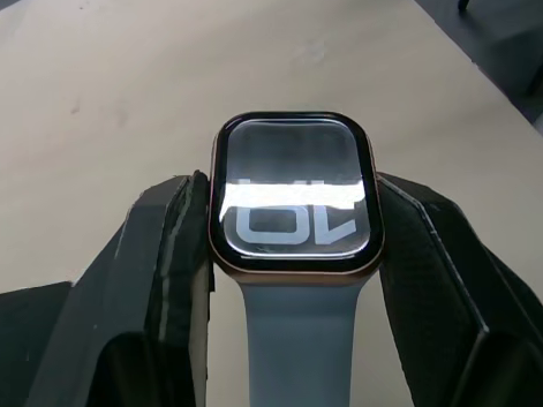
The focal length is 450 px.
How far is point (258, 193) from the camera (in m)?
0.09
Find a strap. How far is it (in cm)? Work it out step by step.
Position in the image: (300, 325)
Edge pixels: (249, 360), (351, 358)
Size in the image = √((351 - 249)² + (360 - 358)²) = 102 px
Real size ≈ 2.0 cm
Depth = focal length · real size / size in the image = 450 · 2.0 / 102 = 8.8 cm
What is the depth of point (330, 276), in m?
0.08
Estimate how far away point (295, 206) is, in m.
0.09
